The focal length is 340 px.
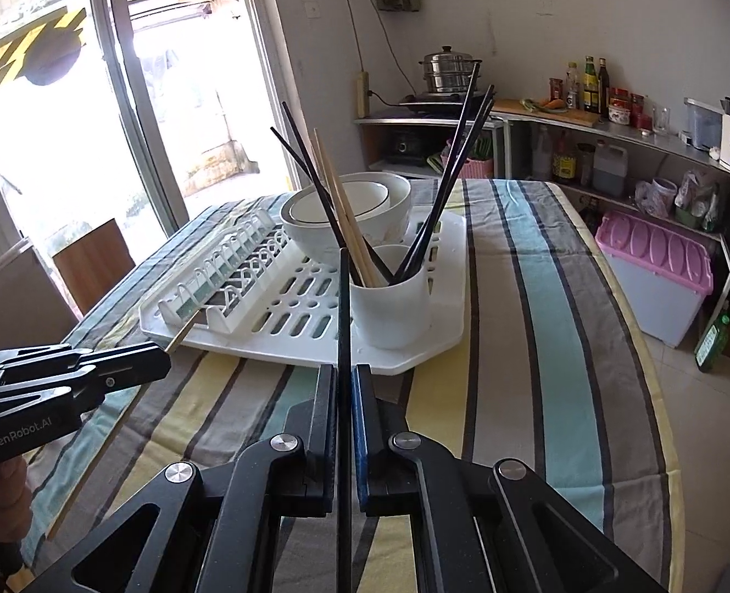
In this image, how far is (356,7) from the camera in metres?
1.199

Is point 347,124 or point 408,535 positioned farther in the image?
point 347,124

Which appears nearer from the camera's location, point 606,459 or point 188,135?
point 606,459

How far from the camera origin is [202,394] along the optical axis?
0.278 meters

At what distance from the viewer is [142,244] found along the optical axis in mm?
1149

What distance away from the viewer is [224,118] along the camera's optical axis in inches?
107.60

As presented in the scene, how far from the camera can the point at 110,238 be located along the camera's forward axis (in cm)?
95.4

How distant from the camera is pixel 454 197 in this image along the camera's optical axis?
52.3 centimetres

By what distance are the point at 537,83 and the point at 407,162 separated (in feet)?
2.563

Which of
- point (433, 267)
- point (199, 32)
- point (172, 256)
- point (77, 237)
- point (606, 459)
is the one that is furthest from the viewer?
point (199, 32)

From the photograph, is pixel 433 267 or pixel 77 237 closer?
pixel 433 267

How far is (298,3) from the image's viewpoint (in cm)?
103.5

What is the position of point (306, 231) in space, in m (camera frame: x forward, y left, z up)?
(0.337, 0.059, 0.066)

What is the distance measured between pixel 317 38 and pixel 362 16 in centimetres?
31.4

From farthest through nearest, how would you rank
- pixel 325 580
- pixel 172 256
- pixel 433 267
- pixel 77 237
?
1. pixel 77 237
2. pixel 172 256
3. pixel 433 267
4. pixel 325 580

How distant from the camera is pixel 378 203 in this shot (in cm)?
39.0

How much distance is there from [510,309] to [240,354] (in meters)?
0.260

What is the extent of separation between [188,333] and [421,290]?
0.250 m

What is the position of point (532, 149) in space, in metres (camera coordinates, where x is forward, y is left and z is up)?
(1.289, -0.767, 0.653)

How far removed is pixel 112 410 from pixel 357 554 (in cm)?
28.1

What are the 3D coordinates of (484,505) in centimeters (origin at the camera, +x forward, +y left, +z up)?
(6.3, -2.8, -4.7)

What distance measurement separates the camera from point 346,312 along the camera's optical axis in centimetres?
16.3

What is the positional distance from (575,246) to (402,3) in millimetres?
1720
